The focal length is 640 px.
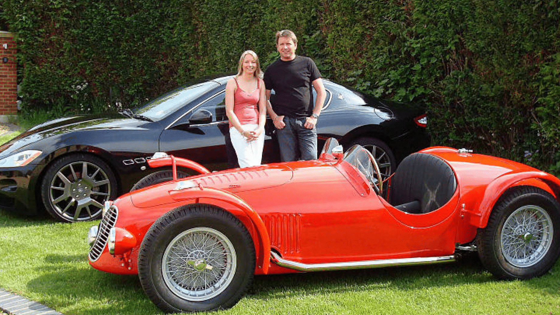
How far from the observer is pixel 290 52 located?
247 inches

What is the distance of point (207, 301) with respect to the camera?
13.8 feet

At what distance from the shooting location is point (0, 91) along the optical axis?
13815 millimetres

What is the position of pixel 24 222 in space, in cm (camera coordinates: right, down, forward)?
(-262, 67, 657)

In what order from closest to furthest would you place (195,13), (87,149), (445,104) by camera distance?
(87,149)
(445,104)
(195,13)

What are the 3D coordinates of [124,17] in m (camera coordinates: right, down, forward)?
(-3.35, -3.02, 13.79)

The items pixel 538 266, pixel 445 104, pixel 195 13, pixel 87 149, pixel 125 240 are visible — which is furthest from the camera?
pixel 195 13

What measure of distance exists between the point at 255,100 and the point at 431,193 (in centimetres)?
200

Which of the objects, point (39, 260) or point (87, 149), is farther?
point (87, 149)

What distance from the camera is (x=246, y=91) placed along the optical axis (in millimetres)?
6160

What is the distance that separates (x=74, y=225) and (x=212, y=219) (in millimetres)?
2830

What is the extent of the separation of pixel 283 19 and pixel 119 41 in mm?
4791

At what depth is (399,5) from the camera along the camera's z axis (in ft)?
28.0

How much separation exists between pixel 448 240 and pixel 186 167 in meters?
2.63

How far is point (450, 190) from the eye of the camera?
16.1ft

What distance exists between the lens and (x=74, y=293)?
4584mm

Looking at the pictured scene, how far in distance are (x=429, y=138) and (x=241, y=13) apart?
523 centimetres

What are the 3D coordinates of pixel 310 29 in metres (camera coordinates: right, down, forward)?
(0.49, -2.04, 10.22)

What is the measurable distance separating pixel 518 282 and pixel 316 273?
1519mm

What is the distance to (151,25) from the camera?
13.7m

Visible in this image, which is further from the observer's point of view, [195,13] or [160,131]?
[195,13]

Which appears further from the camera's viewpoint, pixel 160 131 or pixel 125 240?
pixel 160 131

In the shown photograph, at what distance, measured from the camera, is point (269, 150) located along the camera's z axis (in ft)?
22.7
